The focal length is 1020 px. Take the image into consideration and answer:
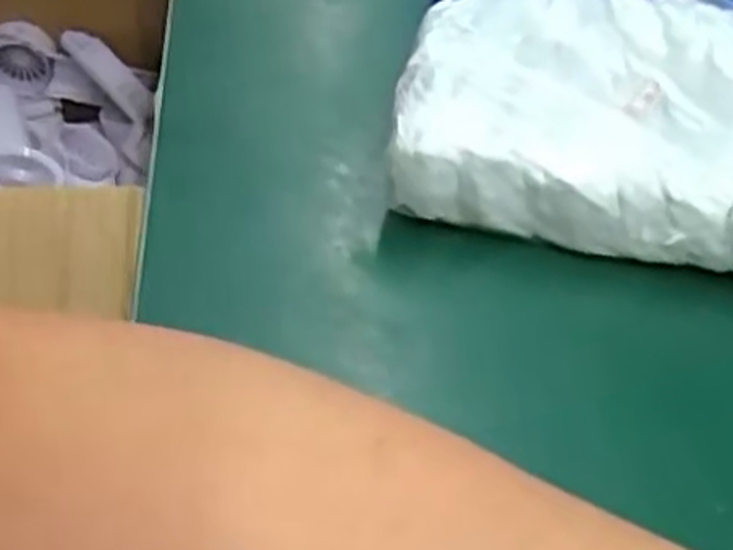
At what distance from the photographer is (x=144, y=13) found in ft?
3.33

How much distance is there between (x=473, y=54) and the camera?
1.494 feet

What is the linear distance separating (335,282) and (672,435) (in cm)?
14.1

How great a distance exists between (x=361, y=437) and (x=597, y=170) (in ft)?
0.60

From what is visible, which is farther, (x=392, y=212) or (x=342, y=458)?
(x=392, y=212)

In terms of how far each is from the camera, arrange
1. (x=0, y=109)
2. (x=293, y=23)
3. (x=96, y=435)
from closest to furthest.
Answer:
(x=96, y=435)
(x=293, y=23)
(x=0, y=109)

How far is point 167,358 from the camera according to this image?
0.918ft

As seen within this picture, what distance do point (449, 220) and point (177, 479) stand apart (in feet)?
0.66

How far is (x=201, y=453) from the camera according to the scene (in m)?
0.26

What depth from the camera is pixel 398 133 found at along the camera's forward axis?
1.361 feet

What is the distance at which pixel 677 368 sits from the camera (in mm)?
384

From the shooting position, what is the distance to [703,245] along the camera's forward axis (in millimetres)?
409

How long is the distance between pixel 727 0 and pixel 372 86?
0.18 metres

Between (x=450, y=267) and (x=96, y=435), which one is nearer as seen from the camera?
(x=96, y=435)

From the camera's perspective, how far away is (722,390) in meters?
0.38

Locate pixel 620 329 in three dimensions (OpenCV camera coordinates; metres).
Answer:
(0.099, 0.021, 0.396)

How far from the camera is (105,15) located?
1.02m

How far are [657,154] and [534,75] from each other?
0.07 m

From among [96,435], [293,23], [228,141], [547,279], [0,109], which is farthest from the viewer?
[0,109]

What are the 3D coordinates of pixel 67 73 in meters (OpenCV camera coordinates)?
(-0.271, -0.182, 0.929)

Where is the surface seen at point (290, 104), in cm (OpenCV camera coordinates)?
(-3.6, -8.1, 48.8)

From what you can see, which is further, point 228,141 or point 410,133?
point 228,141

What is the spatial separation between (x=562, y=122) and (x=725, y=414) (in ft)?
0.44
